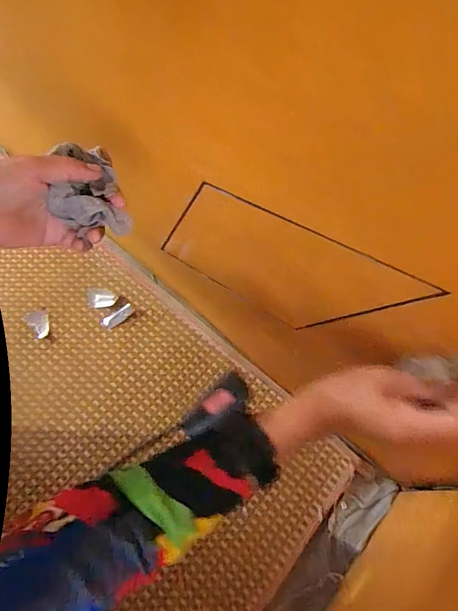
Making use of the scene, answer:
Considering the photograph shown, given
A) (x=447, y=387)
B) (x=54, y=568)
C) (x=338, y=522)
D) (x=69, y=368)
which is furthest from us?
(x=69, y=368)

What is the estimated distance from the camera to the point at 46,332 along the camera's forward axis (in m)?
0.67

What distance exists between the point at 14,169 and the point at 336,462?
55.5 centimetres

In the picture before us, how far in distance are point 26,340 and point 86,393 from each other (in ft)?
0.45

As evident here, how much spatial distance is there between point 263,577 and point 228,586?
0.162ft

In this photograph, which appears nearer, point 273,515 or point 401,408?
point 401,408

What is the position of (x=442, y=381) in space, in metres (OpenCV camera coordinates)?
(0.168, 0.059, 0.321)

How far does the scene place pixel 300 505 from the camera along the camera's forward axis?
1.944 feet

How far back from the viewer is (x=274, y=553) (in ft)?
1.86

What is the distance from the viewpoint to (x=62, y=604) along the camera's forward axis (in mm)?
269

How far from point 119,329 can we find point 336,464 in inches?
15.77

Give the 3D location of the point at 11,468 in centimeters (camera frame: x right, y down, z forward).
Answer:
(-31.1, 23.3, 58.4)

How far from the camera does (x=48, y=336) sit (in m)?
0.67

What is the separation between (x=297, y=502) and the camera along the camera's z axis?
0.59 meters

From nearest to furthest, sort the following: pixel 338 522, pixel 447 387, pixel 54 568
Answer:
pixel 54 568 → pixel 447 387 → pixel 338 522

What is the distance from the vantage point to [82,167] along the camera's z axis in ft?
1.13

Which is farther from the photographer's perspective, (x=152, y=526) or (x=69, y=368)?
(x=69, y=368)

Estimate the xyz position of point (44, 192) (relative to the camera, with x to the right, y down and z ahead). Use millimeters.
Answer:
(-155, -95, 343)

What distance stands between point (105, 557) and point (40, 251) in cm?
56.3

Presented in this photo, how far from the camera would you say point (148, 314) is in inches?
27.38

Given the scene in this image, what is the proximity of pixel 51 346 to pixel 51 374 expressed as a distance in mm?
47

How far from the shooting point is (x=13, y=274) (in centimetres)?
70.7
